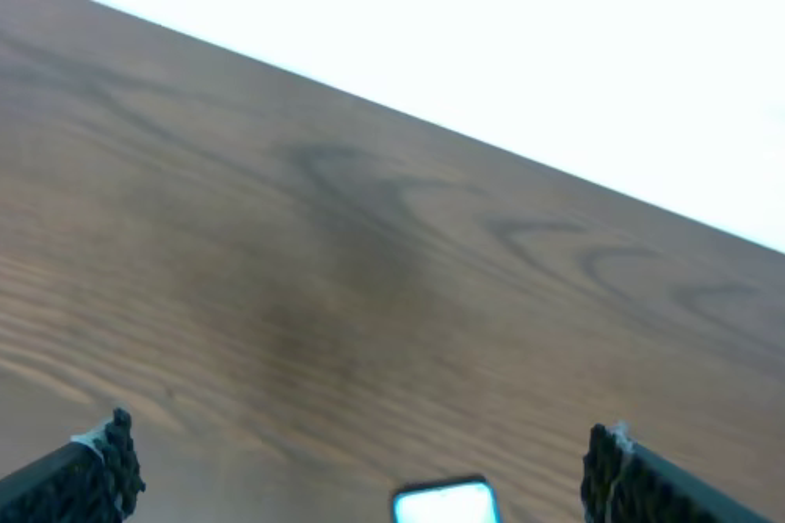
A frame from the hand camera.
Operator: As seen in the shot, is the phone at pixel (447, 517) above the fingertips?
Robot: No.
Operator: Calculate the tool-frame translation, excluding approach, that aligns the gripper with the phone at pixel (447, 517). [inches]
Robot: Move 2.2 inches right and 8.9 inches down.
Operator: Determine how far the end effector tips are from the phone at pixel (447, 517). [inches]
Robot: It measures 11.4 inches.
